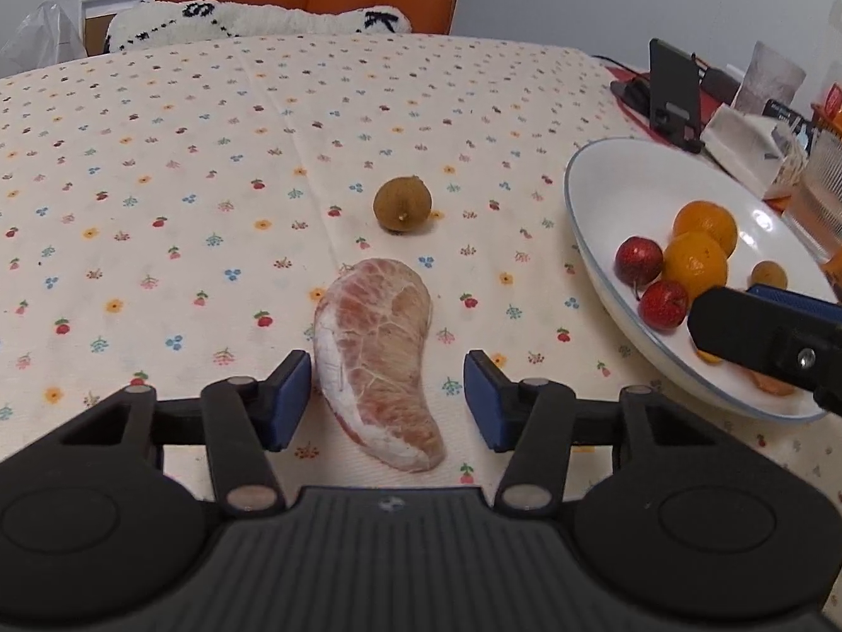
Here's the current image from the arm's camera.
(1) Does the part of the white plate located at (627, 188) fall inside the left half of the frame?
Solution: no
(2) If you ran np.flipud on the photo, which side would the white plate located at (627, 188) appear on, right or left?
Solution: right
